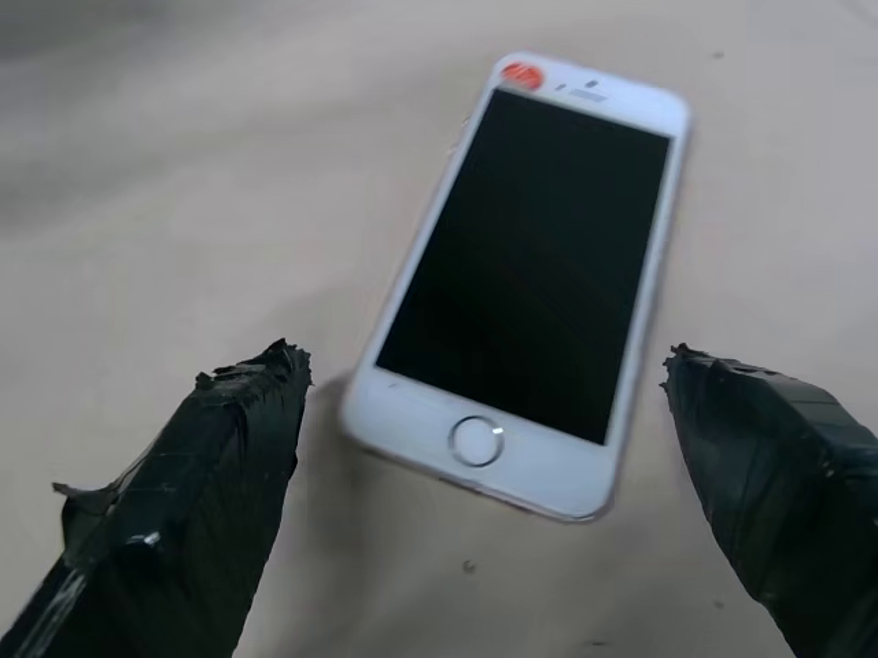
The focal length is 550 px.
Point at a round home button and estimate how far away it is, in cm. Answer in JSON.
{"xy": [476, 437], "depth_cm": 10.1}
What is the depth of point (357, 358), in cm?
11.4
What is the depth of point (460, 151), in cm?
13.0
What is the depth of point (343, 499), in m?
0.103
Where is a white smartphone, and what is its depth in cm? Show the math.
Position in the image: (495, 377)
Endpoints: (413, 246), (648, 315)
Apparent size = √((648 - 413)² + (315 - 246)²) = 245 px
Physical size ≈ 5.2 cm
Distance = focal length · physical size / apparent size = 550 · 5.2 / 245 = 11.7 cm
